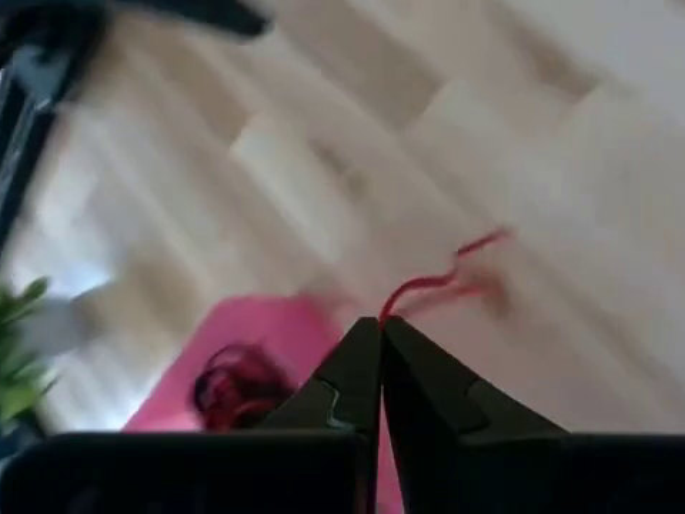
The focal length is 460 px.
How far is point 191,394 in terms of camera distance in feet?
1.127

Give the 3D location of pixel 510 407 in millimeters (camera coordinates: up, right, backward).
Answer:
(-21, 24, -65)

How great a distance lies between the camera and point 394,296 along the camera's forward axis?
0.943ft

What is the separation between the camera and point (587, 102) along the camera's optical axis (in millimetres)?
226

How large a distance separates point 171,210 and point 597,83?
31.6cm

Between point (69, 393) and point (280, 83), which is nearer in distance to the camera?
point (280, 83)

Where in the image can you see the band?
(423, 281)

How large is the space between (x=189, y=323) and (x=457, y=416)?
35.6cm

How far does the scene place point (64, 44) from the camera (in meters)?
0.417

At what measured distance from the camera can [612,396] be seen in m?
0.229

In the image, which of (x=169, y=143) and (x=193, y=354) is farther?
(x=169, y=143)

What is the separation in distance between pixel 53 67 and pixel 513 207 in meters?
0.428

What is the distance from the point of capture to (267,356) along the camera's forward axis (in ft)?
1.087

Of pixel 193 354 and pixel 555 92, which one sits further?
pixel 193 354

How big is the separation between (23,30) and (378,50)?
1.059 feet

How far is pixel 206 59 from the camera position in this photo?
35.5cm

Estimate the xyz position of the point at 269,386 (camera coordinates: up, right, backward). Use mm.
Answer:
(-92, -53, -330)

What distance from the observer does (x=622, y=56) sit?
0.217 m
